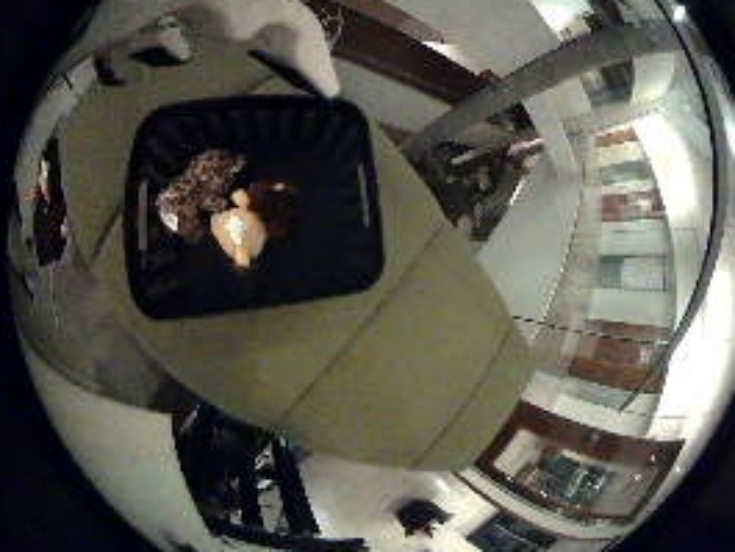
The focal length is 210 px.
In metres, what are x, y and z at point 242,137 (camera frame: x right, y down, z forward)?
(-0.237, -0.245, 0.293)

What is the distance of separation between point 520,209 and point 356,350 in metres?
4.691

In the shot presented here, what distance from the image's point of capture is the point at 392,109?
389.1 centimetres

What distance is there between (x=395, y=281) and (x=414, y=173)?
0.292m

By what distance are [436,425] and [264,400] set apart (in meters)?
0.591

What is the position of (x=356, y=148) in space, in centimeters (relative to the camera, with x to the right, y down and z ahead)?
(-2.2, -22.5, 32.4)

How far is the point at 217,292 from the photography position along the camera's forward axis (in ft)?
1.080

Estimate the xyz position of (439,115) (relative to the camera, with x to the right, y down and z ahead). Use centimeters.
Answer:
(177.3, -395.3, 398.0)

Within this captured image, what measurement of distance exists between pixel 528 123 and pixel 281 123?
23.538 feet

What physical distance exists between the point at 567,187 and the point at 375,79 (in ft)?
14.796

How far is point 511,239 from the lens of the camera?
10.434 ft

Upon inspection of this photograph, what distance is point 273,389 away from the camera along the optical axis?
42.0 centimetres

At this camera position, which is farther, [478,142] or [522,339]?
[478,142]

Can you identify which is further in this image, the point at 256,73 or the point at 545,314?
the point at 545,314

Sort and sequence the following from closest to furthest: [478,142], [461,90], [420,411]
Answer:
[420,411]
[461,90]
[478,142]

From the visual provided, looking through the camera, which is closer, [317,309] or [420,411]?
[317,309]

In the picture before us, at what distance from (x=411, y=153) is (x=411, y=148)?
0.173 meters

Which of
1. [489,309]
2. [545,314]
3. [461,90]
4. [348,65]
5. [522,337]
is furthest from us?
[461,90]

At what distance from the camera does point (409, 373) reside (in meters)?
0.562

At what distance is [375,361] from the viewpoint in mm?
515

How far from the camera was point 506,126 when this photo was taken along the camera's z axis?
13.881 feet

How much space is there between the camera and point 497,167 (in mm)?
5246

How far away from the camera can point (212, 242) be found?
323mm
